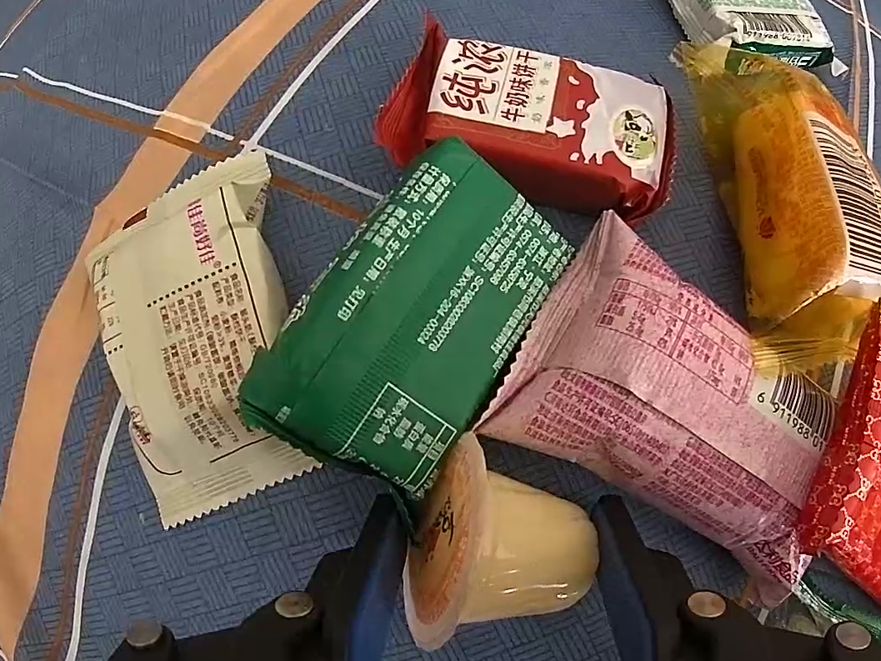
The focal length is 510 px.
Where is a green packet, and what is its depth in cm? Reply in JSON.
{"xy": [405, 314], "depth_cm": 9.8}
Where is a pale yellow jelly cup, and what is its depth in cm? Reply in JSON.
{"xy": [505, 548], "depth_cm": 9.1}
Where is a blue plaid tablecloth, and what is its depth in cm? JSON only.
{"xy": [180, 14], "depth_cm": 14.0}
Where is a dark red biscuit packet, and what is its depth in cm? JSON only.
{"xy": [538, 127], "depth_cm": 11.8}
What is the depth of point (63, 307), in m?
0.121
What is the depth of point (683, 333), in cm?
10.2
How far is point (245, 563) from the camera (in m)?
0.118
